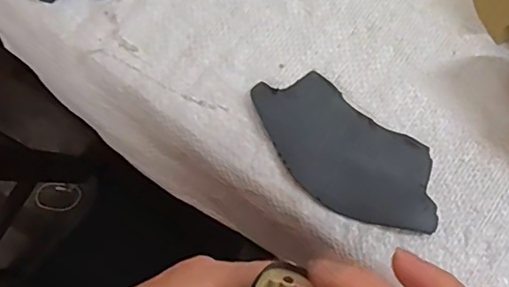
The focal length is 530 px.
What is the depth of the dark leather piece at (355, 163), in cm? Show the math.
Opposite edges: (250, 93), (437, 221)
True size: about 13.5 cm
Size in the image = sqrt((437 - 250)^2 + (221 - 93)^2) = 227 px
Distance from the camera = focal length * true size / size in the image = 530 * 13.5 / 227 = 31.5 cm
